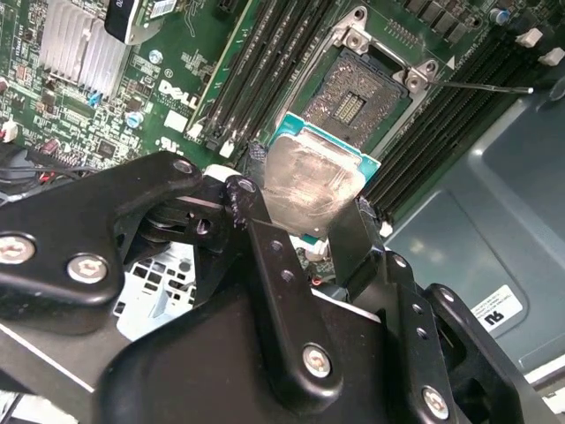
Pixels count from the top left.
**Question:** Find the distance between pixel column 561, row 245 and the camera. (Unit: metres) Just the number.
**Answer:** 0.167

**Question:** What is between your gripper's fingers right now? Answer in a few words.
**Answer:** A silvery CPU with teal edging

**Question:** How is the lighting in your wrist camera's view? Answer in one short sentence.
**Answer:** The scene is brightly lit, with reflections on the shiny metal surfaces.

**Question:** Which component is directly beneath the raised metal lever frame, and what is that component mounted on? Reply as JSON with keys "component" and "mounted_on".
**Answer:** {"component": "CPU socket", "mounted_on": "green circuit board"}

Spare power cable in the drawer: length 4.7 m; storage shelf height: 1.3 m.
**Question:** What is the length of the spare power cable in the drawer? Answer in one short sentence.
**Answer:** The spare power cable in the drawer is 4.7 m long.

